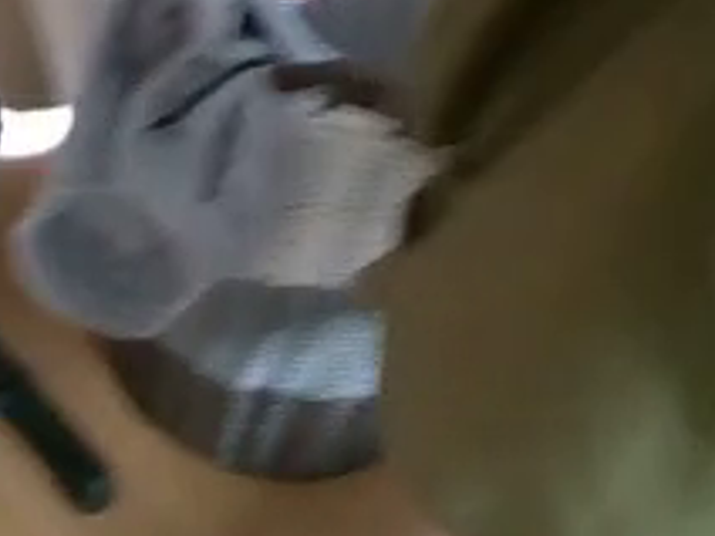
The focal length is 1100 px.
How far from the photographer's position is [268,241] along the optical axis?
23.91 inches

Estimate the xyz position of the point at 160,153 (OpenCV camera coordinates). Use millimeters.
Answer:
(-97, -57, 529)

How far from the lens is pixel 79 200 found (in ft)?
1.821

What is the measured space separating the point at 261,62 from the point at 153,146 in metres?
0.068

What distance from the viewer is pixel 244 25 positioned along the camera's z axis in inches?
21.07

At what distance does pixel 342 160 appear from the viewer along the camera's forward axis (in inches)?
23.12

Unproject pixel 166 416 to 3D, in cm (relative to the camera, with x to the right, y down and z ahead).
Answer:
(-15.9, 11.9, 91.6)

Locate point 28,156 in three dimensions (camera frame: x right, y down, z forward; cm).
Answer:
(-32.0, -11.0, 104.4)

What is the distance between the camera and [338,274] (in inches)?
26.55

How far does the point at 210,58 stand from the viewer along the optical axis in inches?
20.48

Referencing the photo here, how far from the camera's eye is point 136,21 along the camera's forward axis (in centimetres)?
49.7

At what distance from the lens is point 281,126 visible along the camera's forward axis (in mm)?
549

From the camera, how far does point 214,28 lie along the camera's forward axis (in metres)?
0.510

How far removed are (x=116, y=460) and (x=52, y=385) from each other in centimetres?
8.3
